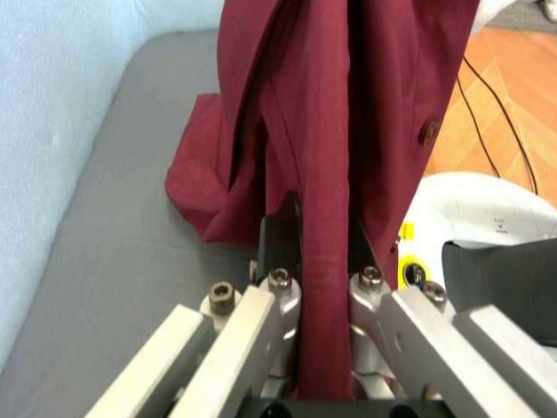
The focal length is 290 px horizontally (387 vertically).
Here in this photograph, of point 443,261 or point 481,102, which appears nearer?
point 443,261

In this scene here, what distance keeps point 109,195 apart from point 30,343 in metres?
0.208

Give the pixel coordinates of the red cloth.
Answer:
(328,131)

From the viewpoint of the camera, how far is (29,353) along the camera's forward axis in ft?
1.399

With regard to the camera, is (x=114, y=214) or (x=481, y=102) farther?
(x=481, y=102)

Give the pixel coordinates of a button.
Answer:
(429, 132)

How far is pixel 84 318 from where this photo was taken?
44.5 centimetres

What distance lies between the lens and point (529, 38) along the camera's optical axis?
153.1cm

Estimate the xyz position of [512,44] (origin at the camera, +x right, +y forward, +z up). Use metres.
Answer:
(1.201, 1.486, 0.635)

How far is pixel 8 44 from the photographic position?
0.406m

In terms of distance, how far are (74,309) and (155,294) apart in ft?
0.417

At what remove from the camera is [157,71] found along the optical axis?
2.166ft

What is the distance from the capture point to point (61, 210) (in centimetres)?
50.6

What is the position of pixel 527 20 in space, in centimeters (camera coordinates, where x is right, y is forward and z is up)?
(135.3, 157.7, 77.0)

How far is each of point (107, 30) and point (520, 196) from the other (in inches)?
42.04

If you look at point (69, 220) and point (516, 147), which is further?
point (516, 147)

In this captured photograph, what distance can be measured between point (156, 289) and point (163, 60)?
42.2cm

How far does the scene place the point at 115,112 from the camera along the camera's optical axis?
610mm

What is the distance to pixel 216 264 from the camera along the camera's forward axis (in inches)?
18.77
